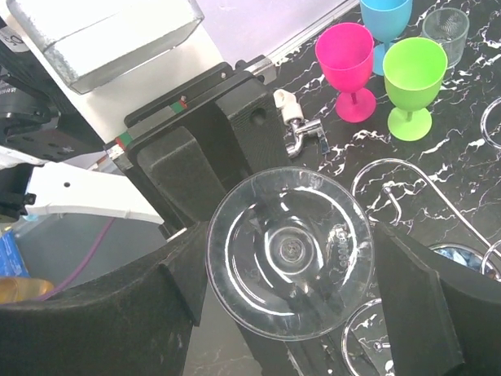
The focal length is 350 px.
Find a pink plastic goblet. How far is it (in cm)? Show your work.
Location: (344, 45)
Edge pixels: (324, 73), (371, 72)
Size in the image = √((371 − 324)² + (73 − 72)²) = 47 px
True size ≈ 6.8 cm
Depth = focal length × true size ÷ size in the image = 350 × 6.8 ÷ 47 = 50.6 cm
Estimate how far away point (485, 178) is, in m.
0.56
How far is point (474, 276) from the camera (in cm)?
8.7
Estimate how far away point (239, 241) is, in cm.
14.5
